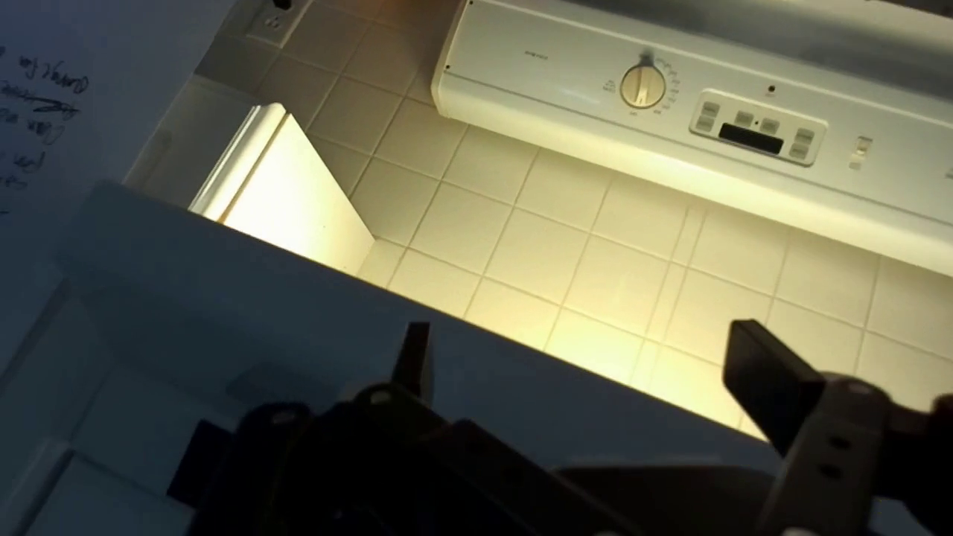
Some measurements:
**Please work out how wide the wall tile at (537, 275) is. Measure in m. Tell me briefly.**
0.116 m wide.

**How much is the distance from the handwritten sheet at (42, 141) to the wall tile at (537, 275)? Measure in m. Tell me briefly.**
Roughly 0.558 m.

**Of the wall tile at (537, 275) and the handwritten sheet at (42, 141), which is a longer way from the camera? Tell me briefly.**
the wall tile

